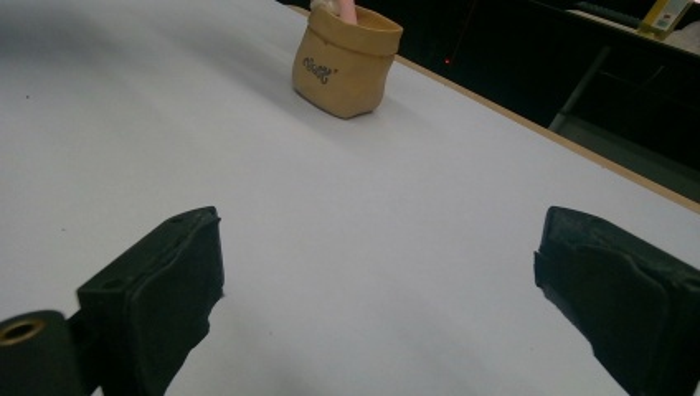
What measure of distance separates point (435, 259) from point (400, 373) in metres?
0.073

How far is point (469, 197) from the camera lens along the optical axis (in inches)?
10.36

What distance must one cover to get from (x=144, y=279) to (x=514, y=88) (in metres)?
1.799

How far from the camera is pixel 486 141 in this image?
1.159ft

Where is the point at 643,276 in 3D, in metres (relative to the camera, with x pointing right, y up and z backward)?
(0.051, -0.014, -0.062)

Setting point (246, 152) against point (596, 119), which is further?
point (596, 119)

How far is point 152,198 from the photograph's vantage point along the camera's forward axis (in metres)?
0.187

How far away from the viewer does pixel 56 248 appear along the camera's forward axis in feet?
0.498

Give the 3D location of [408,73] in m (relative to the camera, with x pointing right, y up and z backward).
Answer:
(0.078, 0.163, -0.469)

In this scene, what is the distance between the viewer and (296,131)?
0.277 metres

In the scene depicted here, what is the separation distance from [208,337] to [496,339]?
0.128 metres

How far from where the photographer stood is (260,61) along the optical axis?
0.372 metres

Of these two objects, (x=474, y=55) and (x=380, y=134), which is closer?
(x=380, y=134)

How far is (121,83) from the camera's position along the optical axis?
0.271 meters

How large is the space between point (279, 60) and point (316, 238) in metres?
0.266

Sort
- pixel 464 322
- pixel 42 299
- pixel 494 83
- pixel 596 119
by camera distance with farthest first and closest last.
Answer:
pixel 494 83, pixel 596 119, pixel 464 322, pixel 42 299

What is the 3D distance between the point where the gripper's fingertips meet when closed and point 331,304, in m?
0.068

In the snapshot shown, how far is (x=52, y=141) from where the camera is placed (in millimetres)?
203

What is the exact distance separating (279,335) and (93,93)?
0.741 feet

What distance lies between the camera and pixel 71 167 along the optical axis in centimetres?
19.1

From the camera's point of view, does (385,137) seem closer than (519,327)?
No

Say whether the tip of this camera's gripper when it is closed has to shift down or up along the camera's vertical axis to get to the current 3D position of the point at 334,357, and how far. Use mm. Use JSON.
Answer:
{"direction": "down", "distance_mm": 58}

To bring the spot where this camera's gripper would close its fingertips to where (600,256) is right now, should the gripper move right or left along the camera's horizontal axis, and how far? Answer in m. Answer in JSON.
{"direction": "right", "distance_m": 0.041}

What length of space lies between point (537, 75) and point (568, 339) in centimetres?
161.8

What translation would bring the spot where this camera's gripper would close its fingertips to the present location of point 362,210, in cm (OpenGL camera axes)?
(-0.1, -0.1, -10.9)

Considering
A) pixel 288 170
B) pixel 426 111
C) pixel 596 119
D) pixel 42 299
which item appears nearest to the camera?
pixel 42 299

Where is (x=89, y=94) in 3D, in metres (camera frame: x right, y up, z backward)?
(-0.181, 0.072, -0.248)
